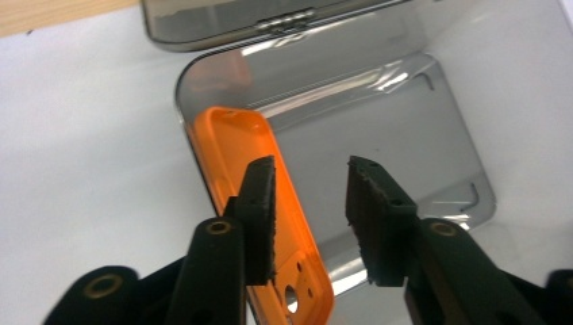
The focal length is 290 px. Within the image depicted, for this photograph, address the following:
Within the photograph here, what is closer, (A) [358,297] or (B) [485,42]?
(A) [358,297]

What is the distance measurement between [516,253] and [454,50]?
0.639 ft

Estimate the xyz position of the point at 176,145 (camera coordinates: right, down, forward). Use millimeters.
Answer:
(-84, -13, 224)

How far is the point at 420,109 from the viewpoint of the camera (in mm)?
262

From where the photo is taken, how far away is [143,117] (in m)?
0.223

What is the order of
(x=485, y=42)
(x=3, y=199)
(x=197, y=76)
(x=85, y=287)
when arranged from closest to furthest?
(x=85, y=287)
(x=197, y=76)
(x=3, y=199)
(x=485, y=42)

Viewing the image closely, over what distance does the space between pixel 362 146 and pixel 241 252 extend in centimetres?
20.2

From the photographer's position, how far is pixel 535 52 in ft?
0.957

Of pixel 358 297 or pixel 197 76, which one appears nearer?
pixel 197 76

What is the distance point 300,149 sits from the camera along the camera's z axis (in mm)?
239

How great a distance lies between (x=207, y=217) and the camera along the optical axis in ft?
0.730

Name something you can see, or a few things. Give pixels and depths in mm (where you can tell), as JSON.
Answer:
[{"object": "clear grey box", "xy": [406, 100]}, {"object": "grey lid", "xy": [269, 20], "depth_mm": 142}]

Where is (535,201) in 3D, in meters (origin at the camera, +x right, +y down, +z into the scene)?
(0.233, 0.036, 0.272)

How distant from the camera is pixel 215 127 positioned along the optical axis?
172mm

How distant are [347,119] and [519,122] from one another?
0.174 meters

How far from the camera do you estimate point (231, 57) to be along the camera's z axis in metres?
0.151

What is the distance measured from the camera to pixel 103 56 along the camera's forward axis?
22.3 cm

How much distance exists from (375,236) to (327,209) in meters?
0.160
